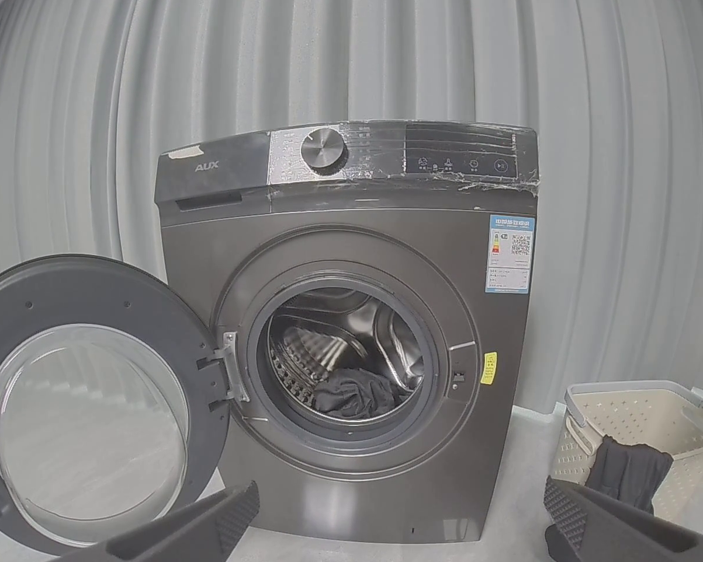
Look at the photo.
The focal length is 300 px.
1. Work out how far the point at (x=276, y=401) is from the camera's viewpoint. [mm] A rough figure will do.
About 531 mm
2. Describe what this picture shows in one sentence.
A dark grey front-loading washing machine stands open with dark fabric in its drum, in front of pale curtains and beside a light-coloured basket holding more dark fabric.
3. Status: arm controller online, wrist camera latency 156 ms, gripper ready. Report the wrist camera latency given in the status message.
The wrist camera latency is 156 ms.
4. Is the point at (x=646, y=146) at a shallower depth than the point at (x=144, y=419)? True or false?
False
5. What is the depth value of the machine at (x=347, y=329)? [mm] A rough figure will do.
About 758 mm
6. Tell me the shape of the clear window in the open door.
The clear window in the door is round.
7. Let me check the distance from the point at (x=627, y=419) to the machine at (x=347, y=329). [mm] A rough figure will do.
About 797 mm
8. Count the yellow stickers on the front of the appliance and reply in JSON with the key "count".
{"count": 1}
